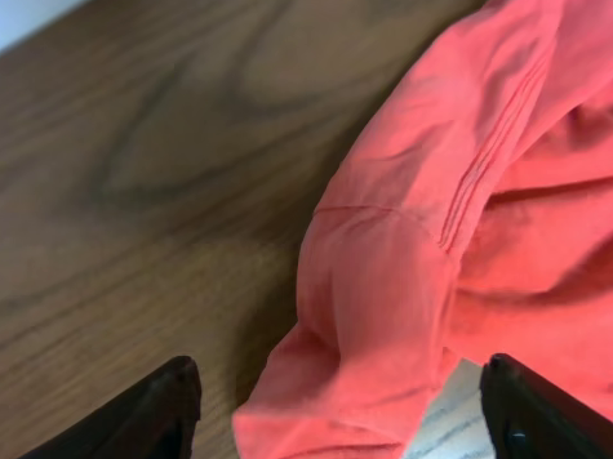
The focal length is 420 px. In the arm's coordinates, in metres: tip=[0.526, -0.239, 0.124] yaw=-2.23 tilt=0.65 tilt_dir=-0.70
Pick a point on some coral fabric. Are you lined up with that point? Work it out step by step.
Coral fabric: pixel (529, 232)
Going straight down, the gripper lands at: (333, 344)
Error right in the picture ≈ 0.104 m
Error up in the picture ≈ 0.057 m
Picture right, in the arm's axes = (cos(yaw), sin(yaw)) = (cos(-2.23), sin(-2.23)) = (-0.612, -0.790)
Picture up, in the arm's axes = (-sin(yaw), cos(yaw)) = (0.790, -0.612)
Move = error right × picture right + error up × picture up = 0.104 × (-0.612, -0.790) + 0.057 × (0.790, -0.612) = (-0.019, -0.117) m
New position = tip + move = (0.526, -0.239) + (-0.019, -0.117) = (0.507, -0.356) m
Distance to move = √((-0.019)² + (-0.117)²) = 0.119 m
Lined up (within 0.02 m)? 0.119 ≥ 0.02, so no
